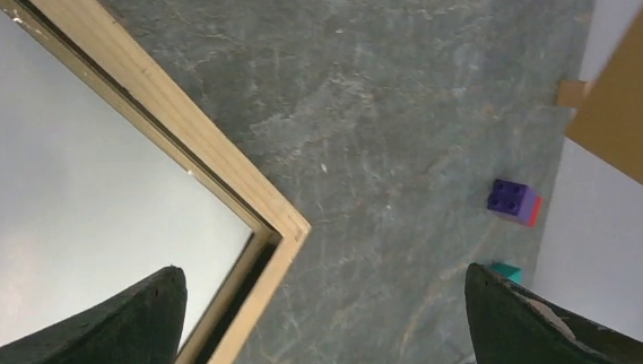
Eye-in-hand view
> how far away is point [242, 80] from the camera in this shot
22.7 centimetres
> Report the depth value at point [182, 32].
20.1 centimetres
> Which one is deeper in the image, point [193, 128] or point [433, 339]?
point [433, 339]
